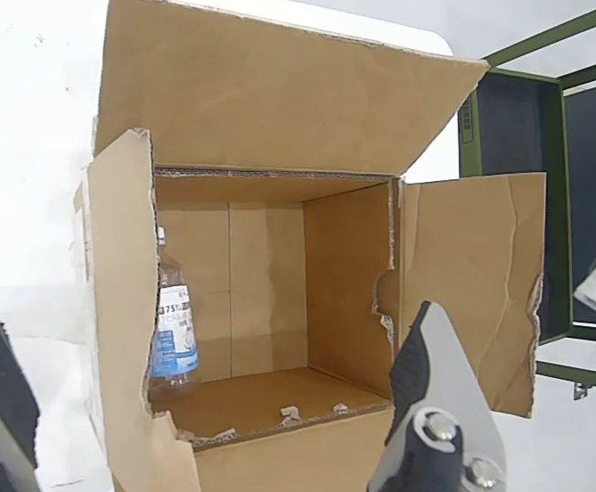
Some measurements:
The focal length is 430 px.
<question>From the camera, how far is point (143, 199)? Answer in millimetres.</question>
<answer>Roughly 215 millimetres.</answer>
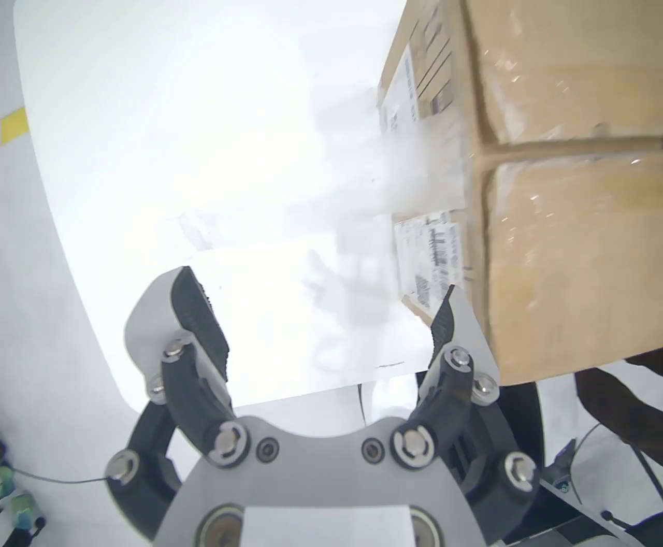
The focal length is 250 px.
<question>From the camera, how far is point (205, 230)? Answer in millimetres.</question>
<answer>Roughly 277 millimetres.</answer>
